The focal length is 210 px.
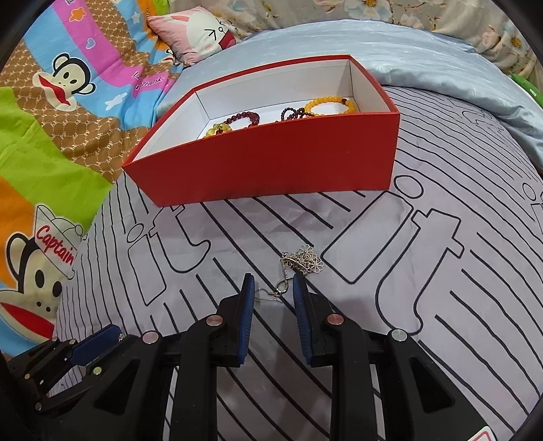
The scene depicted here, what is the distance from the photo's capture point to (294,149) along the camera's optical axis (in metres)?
0.13

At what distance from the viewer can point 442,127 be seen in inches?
6.64

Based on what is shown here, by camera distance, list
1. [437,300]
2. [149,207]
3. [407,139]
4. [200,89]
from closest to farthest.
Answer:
[437,300]
[407,139]
[149,207]
[200,89]

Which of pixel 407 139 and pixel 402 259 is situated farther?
pixel 407 139

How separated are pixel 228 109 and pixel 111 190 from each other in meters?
0.24

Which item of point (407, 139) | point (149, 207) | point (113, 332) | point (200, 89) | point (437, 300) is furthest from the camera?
point (200, 89)

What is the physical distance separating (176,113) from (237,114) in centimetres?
8.6

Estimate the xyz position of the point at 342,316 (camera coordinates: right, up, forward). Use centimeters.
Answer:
(2.8, -3.8, 7.5)

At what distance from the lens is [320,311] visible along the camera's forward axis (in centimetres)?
8.3

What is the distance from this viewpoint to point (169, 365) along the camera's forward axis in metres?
0.06

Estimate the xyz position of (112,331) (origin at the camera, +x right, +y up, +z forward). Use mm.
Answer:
(-135, -92, 121)

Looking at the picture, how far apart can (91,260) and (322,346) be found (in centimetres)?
28.5

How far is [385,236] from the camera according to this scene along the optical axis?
12.6cm

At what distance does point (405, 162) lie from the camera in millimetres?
155

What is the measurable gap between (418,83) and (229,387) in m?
0.42

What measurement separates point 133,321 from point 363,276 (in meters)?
0.18

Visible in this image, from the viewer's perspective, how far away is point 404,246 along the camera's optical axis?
11.8 centimetres

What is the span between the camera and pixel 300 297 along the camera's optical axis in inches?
3.80

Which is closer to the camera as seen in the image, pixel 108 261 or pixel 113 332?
pixel 113 332

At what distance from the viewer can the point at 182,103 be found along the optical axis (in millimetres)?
242

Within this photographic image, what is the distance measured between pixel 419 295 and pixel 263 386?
0.350ft

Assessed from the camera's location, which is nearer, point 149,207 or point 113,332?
point 113,332

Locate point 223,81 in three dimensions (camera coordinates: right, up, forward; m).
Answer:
(-0.068, 0.199, 0.250)
